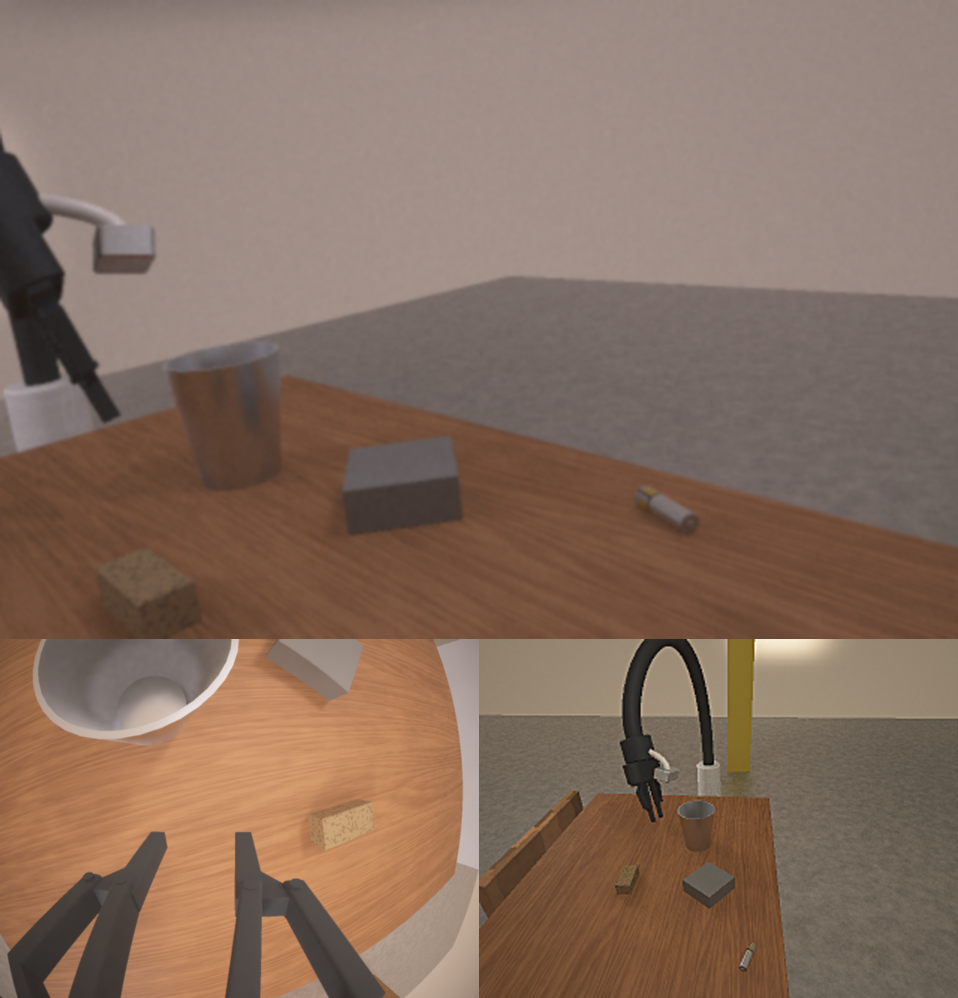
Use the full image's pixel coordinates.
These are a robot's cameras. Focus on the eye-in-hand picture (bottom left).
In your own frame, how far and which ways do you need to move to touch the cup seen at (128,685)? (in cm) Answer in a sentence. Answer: Move the gripper 7 centimetres to the left, 9 centimetres up and 9 centimetres forward.
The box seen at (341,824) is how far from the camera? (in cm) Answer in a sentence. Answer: It's 20 centimetres away.
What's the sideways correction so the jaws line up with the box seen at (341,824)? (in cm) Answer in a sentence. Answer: That's 12 centimetres to the right.
